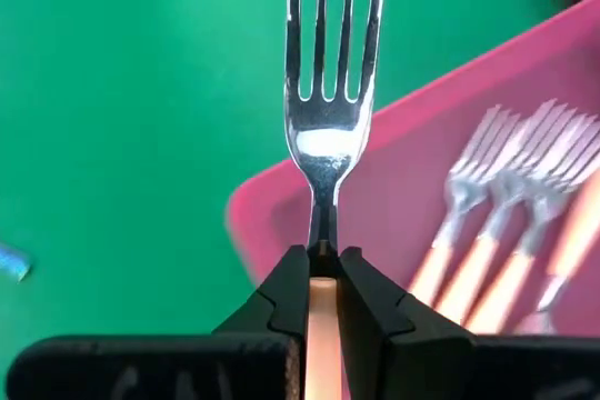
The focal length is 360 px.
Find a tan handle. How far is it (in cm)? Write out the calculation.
Location: (456, 300)
Edge pixels: (457, 271), (480, 284)
Apparent size = √((480 − 457)² + (284 − 271)²) = 26 px
Actual size ≈ 1.5 cm
Depth = focal length × actual size / apparent size = 360 × 1.5 / 26 = 20.8 cm
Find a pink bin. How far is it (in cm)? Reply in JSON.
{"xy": [569, 61], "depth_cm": 23.0}
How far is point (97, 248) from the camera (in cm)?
25.9
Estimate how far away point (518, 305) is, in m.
0.22
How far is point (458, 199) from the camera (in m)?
0.23
